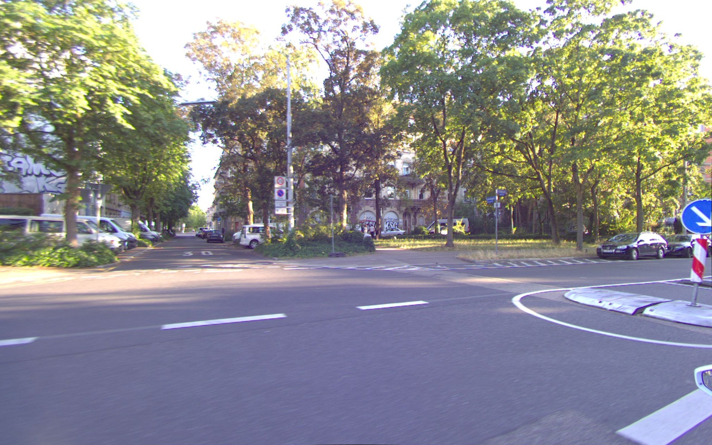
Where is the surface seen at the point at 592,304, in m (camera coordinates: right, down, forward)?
(4.47, 1.46, 6.98)

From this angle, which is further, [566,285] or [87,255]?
[87,255]

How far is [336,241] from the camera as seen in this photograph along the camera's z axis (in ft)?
69.1

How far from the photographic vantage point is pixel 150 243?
103 feet

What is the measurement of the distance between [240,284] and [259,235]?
18.7 m

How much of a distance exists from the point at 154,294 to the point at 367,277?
5812mm

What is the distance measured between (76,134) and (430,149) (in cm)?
1679

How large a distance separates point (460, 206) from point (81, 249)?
4777cm

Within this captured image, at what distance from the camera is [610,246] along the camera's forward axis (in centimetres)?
1980

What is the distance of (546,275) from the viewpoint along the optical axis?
1198cm

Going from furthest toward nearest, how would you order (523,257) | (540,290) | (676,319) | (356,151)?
1. (356,151)
2. (523,257)
3. (540,290)
4. (676,319)

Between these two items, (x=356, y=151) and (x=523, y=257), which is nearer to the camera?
(x=523, y=257)

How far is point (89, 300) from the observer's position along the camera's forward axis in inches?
303

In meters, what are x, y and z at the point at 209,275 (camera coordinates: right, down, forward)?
(-4.82, 1.56, 11.78)

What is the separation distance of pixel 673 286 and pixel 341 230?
55.4ft

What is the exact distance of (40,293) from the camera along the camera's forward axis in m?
8.76

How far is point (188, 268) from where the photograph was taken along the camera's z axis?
1350 centimetres

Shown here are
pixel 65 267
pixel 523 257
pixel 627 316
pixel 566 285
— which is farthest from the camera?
pixel 523 257

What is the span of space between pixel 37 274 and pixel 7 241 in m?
2.53

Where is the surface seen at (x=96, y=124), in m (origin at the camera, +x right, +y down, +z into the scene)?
(-12.44, -4.57, 17.30)

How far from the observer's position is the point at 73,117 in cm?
1454

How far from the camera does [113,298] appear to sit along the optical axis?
791 cm

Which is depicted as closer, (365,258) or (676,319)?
(676,319)
